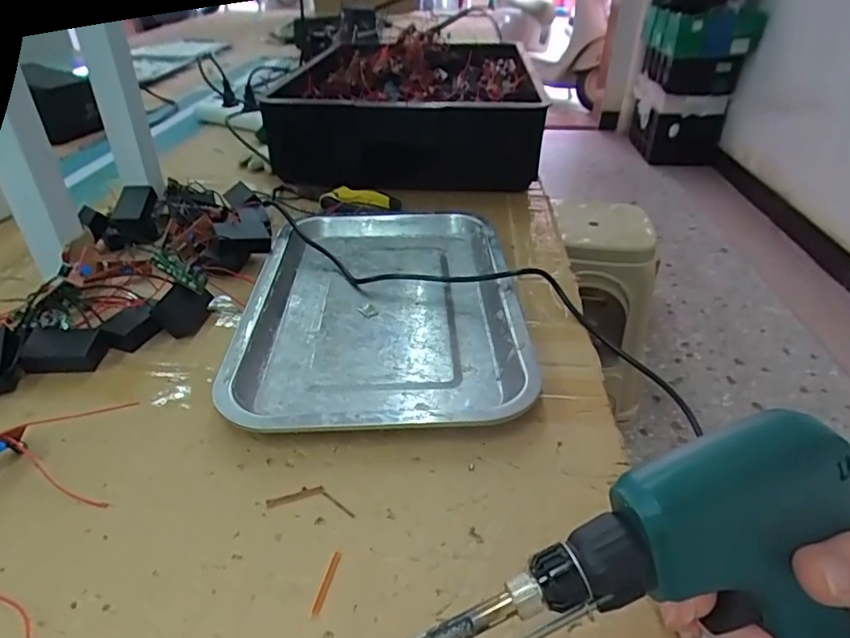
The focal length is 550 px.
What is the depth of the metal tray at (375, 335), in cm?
44.8
